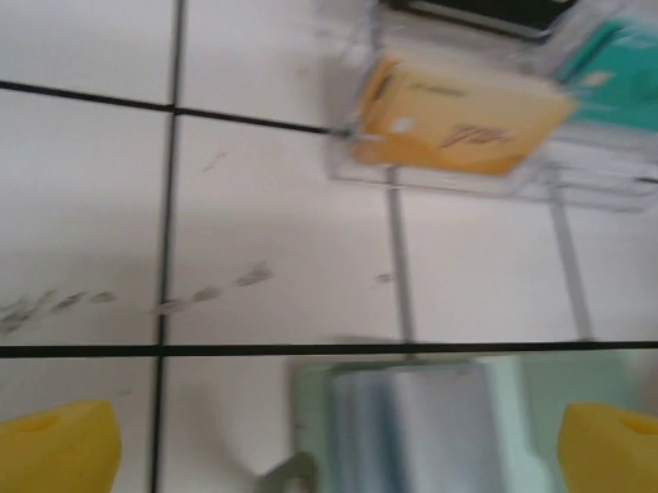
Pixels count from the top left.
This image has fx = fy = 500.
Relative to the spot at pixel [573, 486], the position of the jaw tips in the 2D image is higher.
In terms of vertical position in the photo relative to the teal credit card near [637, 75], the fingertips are further down.
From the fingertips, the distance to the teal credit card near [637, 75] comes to 23.1 centimeters.
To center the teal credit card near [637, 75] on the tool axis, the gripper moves 14.2 centimeters right and 3.9 centimeters up.
